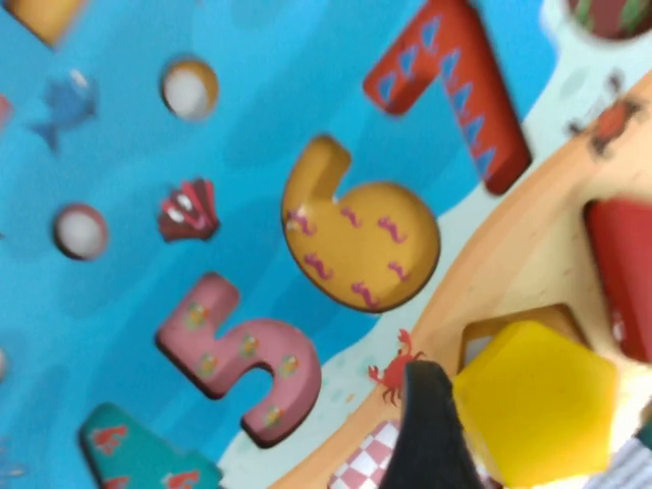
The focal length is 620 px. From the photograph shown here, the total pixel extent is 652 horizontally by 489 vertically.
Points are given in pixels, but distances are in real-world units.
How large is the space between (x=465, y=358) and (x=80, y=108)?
3.83 inches

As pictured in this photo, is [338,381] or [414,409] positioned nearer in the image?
[414,409]

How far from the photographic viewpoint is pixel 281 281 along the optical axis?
13.6cm

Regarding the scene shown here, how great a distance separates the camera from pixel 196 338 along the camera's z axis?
5.47 inches

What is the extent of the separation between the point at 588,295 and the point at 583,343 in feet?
0.04

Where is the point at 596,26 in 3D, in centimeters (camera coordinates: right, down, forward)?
(5.4, -4.5, 12.7)

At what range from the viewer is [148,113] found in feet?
0.42

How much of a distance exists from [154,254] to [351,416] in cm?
5.7

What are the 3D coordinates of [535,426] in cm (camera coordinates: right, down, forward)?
(4.3, 3.6, 12.9)

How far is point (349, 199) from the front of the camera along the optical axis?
13.4 centimetres

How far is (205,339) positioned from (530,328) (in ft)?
0.23

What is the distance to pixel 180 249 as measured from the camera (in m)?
0.13

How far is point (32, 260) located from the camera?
0.13m

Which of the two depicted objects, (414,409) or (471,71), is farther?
(471,71)

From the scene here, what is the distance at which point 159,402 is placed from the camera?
0.14m

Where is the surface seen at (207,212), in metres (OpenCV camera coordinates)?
(-0.026, -0.008, 0.132)

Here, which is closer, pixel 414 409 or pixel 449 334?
pixel 414 409

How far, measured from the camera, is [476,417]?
0.13m

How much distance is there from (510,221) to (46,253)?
0.326ft

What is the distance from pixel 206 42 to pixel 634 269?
99mm

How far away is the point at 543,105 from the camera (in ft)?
0.42
